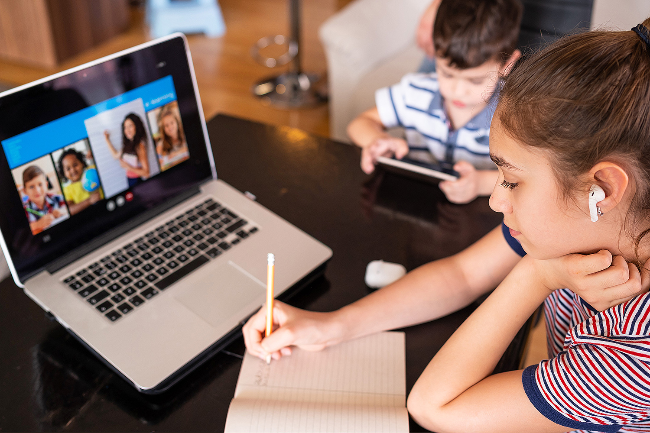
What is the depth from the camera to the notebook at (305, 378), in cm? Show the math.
Edges: (236, 383), (405, 383)
Actual size across the view ~ 21.0 cm
Apparent size = 405 - 236 = 169 px
Focal length ~ 550 px
Distance = focal length * actual size / apparent size = 550 * 21.0 / 169 = 68.3 cm
